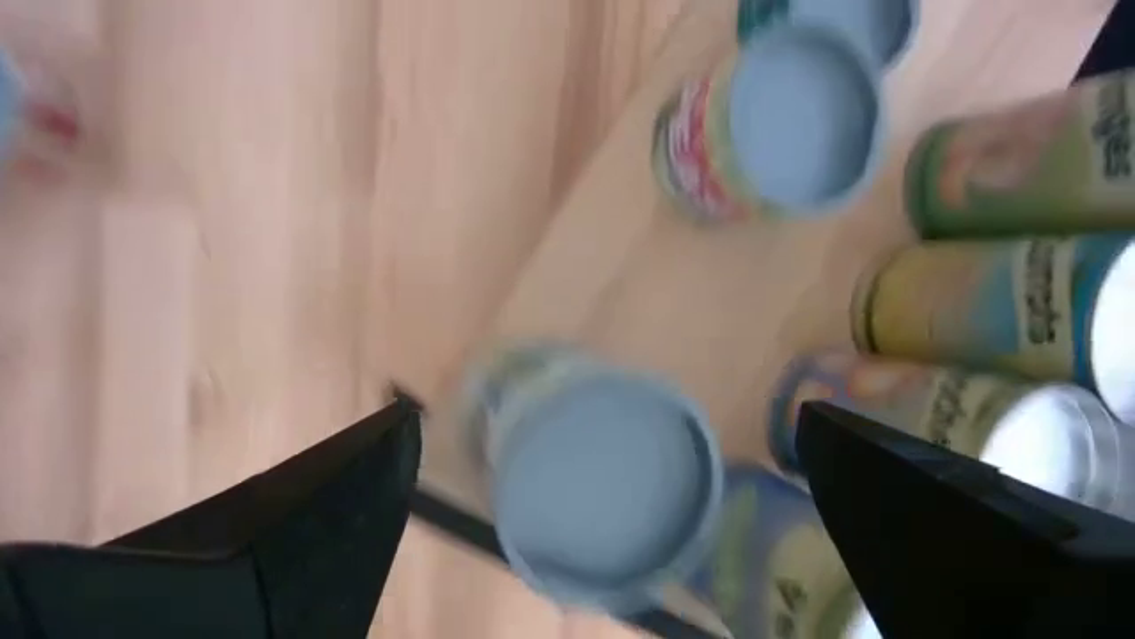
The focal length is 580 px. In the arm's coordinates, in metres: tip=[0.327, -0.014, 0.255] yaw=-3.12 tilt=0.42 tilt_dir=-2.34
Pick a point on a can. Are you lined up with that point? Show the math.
Can: at (1018, 171)
Where the gripper would land: (548, 380)
Gap right in the image: about 0.204 m
Gap up in the image: about 0.072 m
Image right, in the arm's axes = (cos(yaw), sin(yaw)) = (cos(-3.12), sin(-3.12)) = (-1.000, -0.022)
Image up, in the arm's axes = (-sin(yaw), cos(yaw)) = (0.022, -1.000)
Move = gap right * image right + gap up * image up = 0.204 * (-1.000, -0.022) + 0.072 * (0.022, -1.000) = (-0.202, -0.076) m
Goal = tip + move = (0.327, -0.014) + (-0.202, -0.076) = (0.125, -0.090) m
Length of the move = sqrt((-0.202)^2 + (-0.076)^2) = 0.216 m
Lined up (within 0.02 m)? 0.216 >= 0.02, so no
